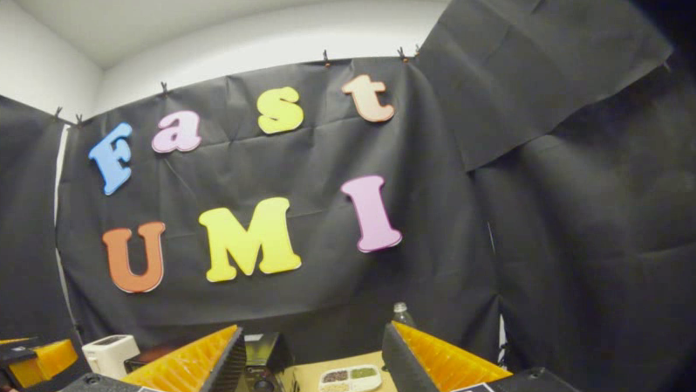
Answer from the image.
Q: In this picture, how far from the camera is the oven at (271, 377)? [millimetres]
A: about 394 mm
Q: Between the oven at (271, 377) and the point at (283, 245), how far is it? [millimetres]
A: about 618 mm
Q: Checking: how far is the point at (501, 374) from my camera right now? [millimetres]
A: about 77 mm
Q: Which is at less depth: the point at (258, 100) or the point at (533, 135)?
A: the point at (533, 135)
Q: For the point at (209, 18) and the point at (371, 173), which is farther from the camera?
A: the point at (209, 18)
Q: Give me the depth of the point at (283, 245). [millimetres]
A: about 980 mm
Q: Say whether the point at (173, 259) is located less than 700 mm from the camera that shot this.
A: no
